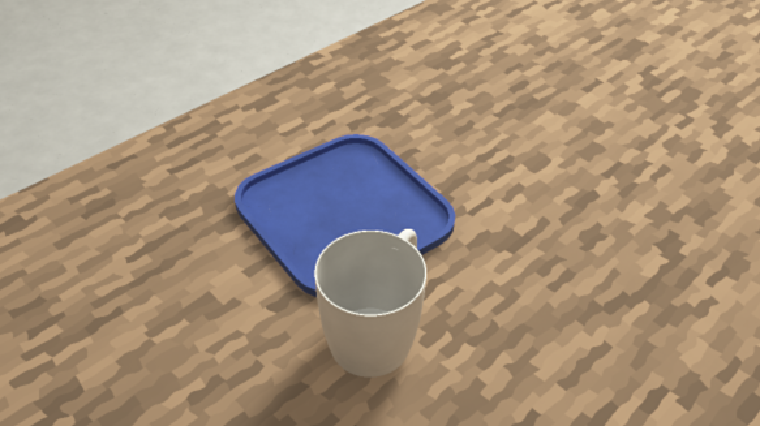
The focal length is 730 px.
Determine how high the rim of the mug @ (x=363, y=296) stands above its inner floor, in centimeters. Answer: 9.0
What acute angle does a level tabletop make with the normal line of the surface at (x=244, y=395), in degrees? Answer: 90
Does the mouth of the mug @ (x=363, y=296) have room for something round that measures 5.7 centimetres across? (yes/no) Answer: Yes
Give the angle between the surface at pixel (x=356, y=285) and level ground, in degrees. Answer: 83
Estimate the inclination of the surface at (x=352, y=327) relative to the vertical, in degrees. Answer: 1
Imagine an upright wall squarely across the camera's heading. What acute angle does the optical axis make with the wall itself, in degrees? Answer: 45
